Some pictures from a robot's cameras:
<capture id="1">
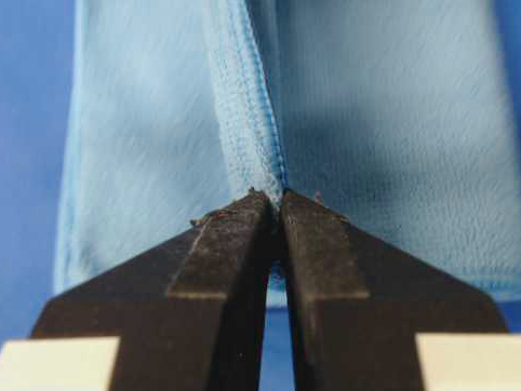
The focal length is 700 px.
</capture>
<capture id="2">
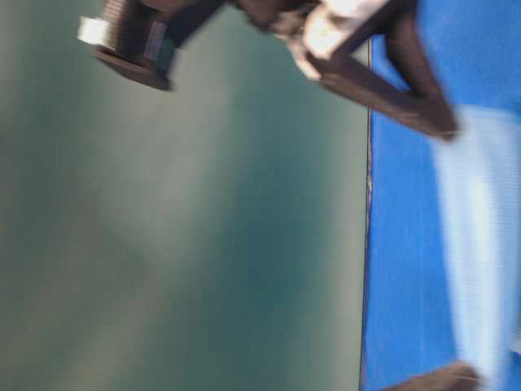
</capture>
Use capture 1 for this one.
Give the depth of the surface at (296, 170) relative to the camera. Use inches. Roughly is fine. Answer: About 10 in.
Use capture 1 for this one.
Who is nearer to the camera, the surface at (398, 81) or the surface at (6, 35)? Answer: The surface at (398, 81).
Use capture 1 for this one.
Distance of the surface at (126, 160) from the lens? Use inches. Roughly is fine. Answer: About 10 in.
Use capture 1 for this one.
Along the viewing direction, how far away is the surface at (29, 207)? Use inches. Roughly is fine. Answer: About 11 in.
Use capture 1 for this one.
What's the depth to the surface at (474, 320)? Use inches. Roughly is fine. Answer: About 3 in.
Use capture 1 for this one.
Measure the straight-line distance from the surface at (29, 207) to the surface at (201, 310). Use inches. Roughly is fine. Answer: About 9 in.
